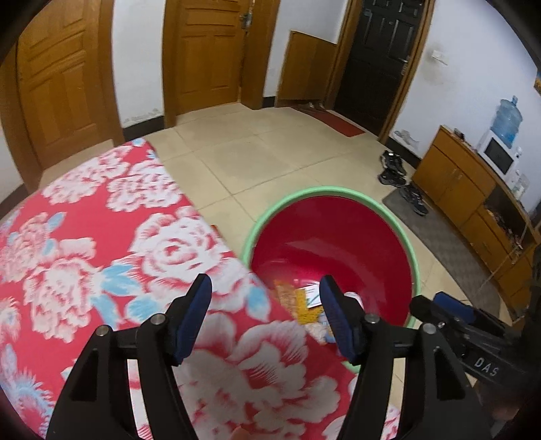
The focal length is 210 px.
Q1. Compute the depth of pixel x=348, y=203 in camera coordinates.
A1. The camera is 29.6 cm from pixel x=348, y=203.

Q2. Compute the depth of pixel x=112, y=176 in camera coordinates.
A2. The camera is 22.9 cm from pixel x=112, y=176.

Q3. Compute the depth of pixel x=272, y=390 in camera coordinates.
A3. The camera is 11.4 cm from pixel x=272, y=390.

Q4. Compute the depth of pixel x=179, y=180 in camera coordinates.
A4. The camera is 104.8 cm from pixel x=179, y=180.

